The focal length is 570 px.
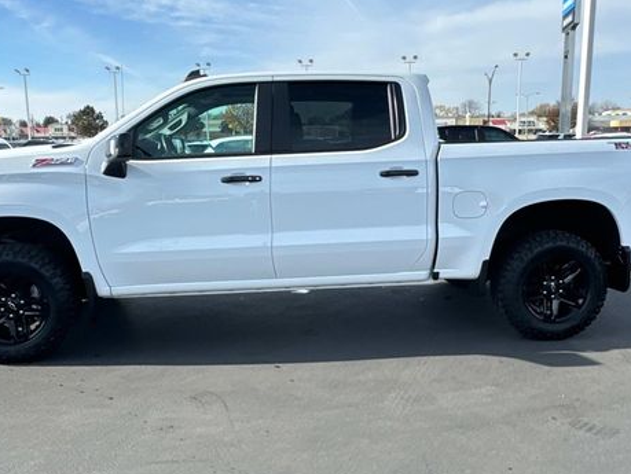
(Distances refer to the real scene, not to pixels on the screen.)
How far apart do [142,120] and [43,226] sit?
40.9 inches

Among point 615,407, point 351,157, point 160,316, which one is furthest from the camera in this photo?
point 160,316

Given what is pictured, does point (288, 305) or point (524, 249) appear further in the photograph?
point (288, 305)

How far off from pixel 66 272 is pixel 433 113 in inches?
115

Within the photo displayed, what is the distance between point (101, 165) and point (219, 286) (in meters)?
1.16

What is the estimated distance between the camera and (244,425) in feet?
10.6

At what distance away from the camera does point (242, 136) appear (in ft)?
13.2

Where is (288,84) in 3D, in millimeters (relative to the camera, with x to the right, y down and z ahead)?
(-198, -1095, 4077)

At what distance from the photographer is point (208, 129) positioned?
4.06 meters

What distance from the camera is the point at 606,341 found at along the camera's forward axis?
4.43m

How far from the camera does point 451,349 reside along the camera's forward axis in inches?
169

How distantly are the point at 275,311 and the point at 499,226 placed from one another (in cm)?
221

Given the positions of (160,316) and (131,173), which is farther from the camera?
(160,316)

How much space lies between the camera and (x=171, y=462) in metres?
2.88

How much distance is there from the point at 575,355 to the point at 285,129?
8.79 ft

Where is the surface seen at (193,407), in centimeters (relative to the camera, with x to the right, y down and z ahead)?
(-75, 104, 345)

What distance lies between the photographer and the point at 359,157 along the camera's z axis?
3993mm

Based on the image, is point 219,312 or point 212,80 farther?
point 219,312

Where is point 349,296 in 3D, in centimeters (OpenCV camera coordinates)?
(35, 60, 578)

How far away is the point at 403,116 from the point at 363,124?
296 mm

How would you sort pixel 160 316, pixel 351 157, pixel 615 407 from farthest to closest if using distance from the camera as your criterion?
pixel 160 316, pixel 351 157, pixel 615 407

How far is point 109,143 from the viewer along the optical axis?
3851 millimetres

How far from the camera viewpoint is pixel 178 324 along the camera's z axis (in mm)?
4973
